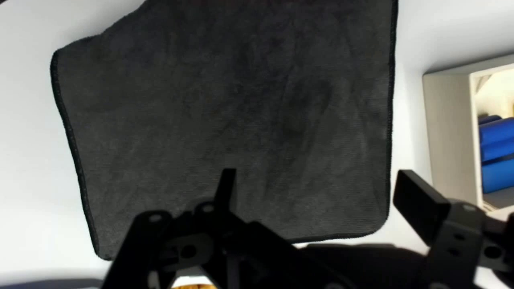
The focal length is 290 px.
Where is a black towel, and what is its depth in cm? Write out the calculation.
Position in the image: (241, 121)
Opposite edges: (67, 136), (391, 105)
Apparent size = √((391 - 67)² + (136 - 105)²) = 325 px
Actual size ≈ 31.9 cm
Depth = focal length · actual size / apparent size = 290 · 31.9 / 325 = 28.5 cm
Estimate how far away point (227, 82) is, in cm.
28.0
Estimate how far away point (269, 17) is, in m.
0.272
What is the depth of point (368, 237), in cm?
33.5
